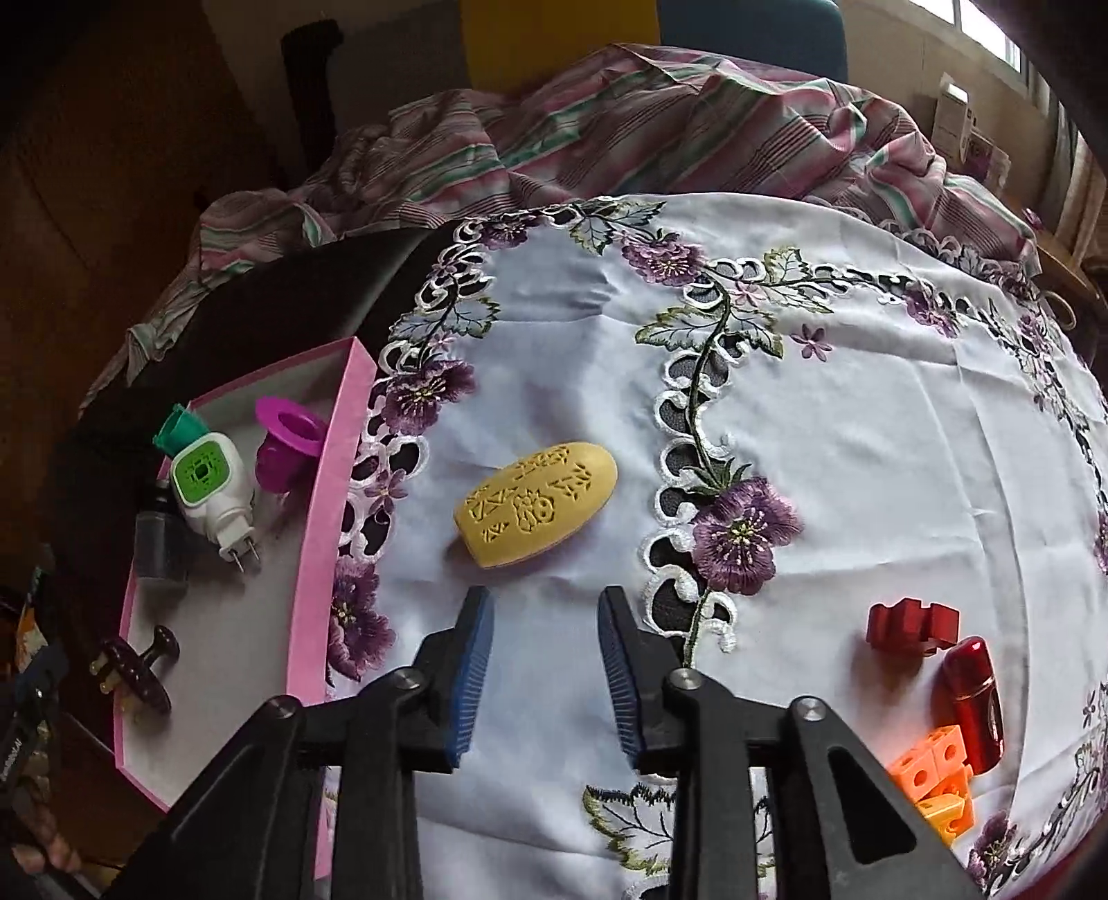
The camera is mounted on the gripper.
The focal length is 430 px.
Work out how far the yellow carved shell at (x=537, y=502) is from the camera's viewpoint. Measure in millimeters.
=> 172 mm
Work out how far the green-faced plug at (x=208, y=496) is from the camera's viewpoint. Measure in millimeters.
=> 187 mm
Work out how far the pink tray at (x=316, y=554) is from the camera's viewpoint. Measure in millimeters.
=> 176 mm
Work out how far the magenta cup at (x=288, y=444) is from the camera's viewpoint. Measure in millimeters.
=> 188 mm
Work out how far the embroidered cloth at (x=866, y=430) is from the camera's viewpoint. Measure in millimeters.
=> 191 mm
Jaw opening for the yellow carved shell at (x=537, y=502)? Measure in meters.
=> 0.041 m
